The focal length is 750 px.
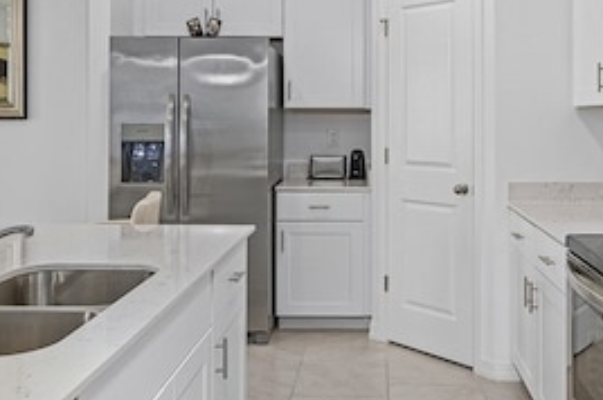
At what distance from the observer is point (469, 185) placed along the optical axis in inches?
151

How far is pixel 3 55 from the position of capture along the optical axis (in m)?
5.46

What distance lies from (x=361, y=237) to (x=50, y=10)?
2733mm

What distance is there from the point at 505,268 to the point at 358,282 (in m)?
1.17

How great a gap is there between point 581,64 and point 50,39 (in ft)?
12.2

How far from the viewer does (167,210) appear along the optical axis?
4551 mm

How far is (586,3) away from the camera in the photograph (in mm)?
3298

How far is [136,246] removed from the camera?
253 cm

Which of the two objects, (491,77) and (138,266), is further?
(491,77)

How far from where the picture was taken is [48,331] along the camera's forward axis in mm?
1853

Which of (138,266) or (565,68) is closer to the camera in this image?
(138,266)

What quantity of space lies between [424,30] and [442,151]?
0.68 metres

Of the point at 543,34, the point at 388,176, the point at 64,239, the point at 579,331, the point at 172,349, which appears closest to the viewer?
the point at 172,349

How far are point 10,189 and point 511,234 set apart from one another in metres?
3.65

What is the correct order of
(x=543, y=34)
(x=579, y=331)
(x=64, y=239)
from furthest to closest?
(x=543, y=34) → (x=64, y=239) → (x=579, y=331)

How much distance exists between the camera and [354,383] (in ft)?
12.4

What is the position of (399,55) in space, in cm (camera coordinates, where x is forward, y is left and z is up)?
(420, -56, 83)

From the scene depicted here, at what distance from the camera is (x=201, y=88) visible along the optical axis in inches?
177

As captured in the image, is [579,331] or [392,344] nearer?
[579,331]

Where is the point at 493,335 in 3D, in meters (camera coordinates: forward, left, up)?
(3.75, -0.97, -0.68)

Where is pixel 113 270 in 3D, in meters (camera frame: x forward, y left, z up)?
(2.18, 0.51, -0.19)

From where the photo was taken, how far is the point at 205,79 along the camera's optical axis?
449 cm

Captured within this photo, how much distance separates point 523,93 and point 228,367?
6.62ft
